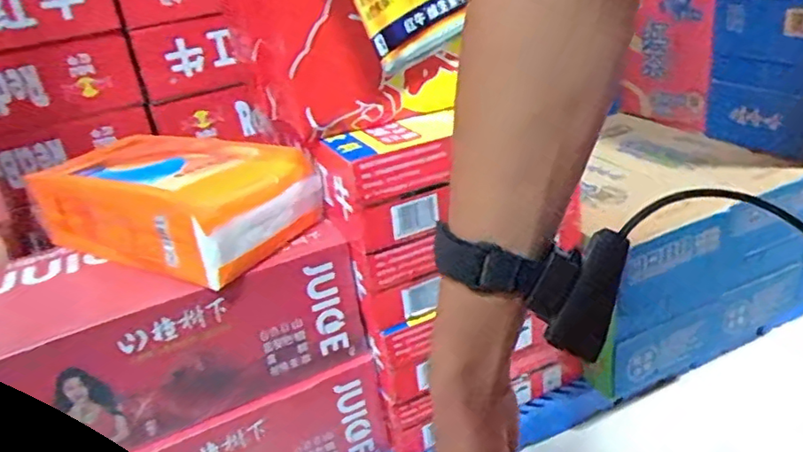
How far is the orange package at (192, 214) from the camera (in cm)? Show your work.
Endpoints: (24, 180), (324, 208)
Real size ≈ 32.9 cm
Size in the image = √((324 − 24)² + (208 − 180)²) = 301 px
Focal length ≈ 610 px
Distance from the camera = focal length × real size ÷ size in the image = 610 × 32.9 ÷ 301 = 66.7 cm
